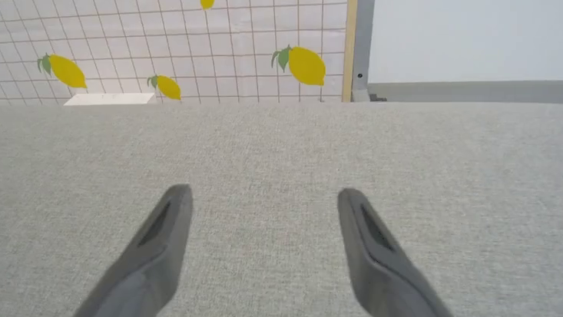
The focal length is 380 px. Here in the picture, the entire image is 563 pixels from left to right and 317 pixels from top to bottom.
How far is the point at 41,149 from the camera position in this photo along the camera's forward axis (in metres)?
0.31

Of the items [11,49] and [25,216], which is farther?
[11,49]

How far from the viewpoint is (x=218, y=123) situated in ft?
1.10

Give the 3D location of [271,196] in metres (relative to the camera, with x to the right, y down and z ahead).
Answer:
(-0.006, 0.025, 0.243)

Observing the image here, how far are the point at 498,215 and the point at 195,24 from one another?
0.76 m

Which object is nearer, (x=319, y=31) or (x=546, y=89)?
(x=319, y=31)

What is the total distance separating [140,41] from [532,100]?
103.2 cm

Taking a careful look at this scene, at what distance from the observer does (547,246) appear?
8.07 inches

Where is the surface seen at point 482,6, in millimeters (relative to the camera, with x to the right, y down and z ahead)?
(482, -365, 942)

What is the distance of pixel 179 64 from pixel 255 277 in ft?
2.57

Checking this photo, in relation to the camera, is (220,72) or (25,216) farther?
(220,72)

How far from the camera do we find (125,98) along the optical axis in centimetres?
92.4

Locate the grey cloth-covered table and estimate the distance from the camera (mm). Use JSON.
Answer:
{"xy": [253, 141], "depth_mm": 303}

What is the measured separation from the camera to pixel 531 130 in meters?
0.31

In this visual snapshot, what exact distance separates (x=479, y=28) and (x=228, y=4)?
0.62 m

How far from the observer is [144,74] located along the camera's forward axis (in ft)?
2.99

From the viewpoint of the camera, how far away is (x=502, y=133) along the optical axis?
1.003ft

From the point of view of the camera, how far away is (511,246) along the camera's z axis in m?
0.20
